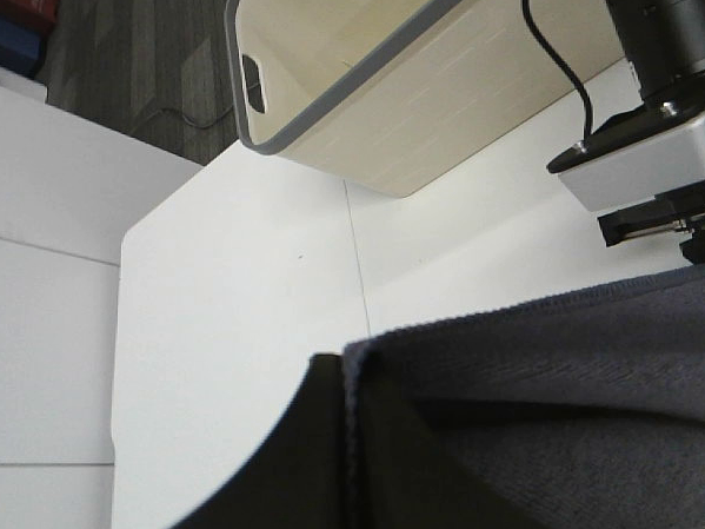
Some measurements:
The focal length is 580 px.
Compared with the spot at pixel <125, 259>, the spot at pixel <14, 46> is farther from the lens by 291.6 centimeters.
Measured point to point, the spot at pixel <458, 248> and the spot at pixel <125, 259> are 76.9 centimeters apart.
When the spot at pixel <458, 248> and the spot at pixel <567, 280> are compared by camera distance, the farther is the spot at pixel <458, 248>.
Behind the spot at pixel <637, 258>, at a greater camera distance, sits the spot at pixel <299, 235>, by 30.7 centimeters.
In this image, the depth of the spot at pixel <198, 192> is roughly 100.9 centimeters.
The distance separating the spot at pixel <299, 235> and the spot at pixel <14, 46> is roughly 427.6 centimeters.
